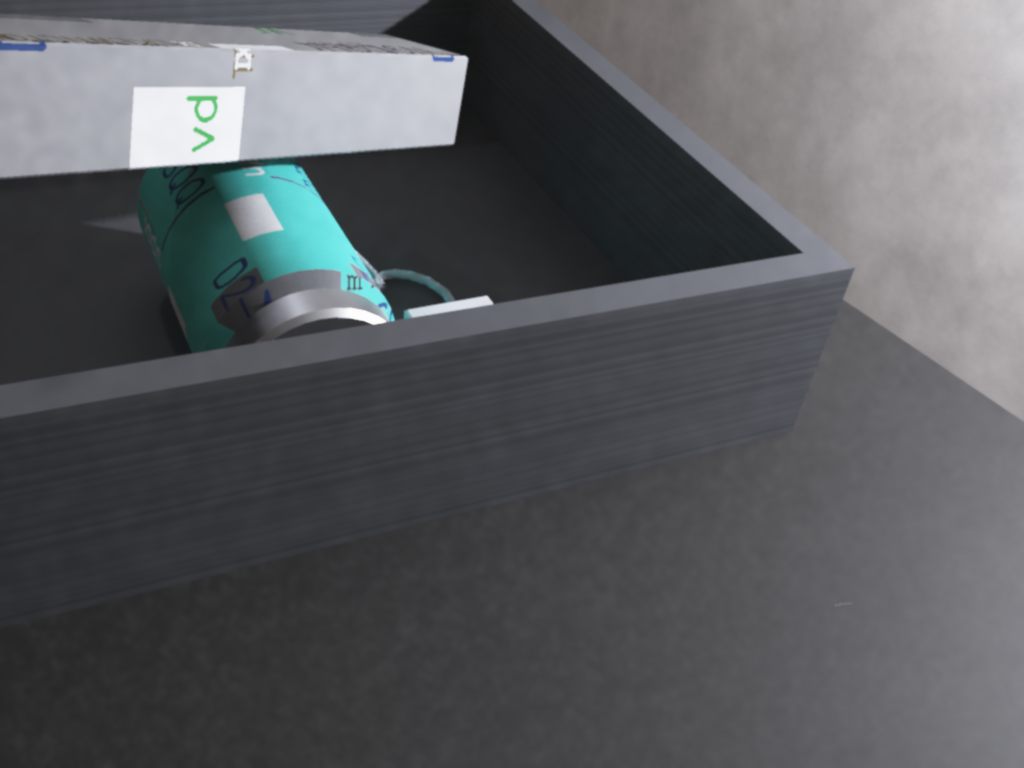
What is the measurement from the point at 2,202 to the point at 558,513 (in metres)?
0.278

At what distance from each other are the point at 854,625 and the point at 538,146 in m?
0.285

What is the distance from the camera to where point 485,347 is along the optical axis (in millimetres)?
324

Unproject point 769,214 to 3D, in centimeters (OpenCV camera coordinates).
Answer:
(9.3, -6.1, 40.1)

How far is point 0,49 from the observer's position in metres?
0.282

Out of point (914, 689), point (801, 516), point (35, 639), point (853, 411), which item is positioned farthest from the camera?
point (853, 411)

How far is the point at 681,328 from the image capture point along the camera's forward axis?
1.176 feet

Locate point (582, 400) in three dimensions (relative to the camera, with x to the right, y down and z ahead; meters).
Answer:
(0.023, 0.005, 0.359)

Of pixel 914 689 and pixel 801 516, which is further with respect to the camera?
pixel 801 516

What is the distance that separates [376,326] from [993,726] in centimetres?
21.7

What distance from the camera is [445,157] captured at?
21.88 inches

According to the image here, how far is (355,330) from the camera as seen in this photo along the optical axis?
313 mm

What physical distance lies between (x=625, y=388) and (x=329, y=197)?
0.683 feet

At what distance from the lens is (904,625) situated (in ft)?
1.166

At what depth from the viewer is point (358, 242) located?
0.483 metres

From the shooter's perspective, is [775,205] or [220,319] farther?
[775,205]

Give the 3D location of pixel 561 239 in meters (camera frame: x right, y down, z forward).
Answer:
(0.023, -0.066, 0.508)

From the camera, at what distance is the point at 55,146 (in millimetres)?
305

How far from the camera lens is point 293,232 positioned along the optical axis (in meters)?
0.362

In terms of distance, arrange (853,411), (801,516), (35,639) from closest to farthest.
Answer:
1. (35,639)
2. (801,516)
3. (853,411)

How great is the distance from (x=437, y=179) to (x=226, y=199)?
0.176 m

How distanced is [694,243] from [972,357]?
489mm
